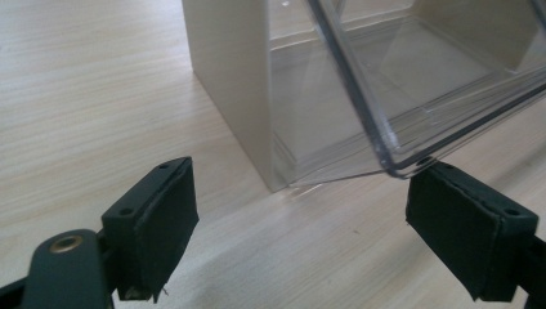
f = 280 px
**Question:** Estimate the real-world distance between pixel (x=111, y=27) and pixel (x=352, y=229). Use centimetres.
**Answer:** 25.9 cm.

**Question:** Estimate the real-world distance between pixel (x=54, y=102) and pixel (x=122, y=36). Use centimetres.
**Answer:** 8.7 cm.

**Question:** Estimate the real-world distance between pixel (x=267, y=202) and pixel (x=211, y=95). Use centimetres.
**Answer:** 8.9 cm.

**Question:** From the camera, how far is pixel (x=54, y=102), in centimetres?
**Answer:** 18.8 cm.

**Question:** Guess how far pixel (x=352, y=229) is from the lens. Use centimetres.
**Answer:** 15.4 cm.

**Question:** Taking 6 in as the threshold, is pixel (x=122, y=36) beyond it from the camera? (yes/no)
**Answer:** Yes.

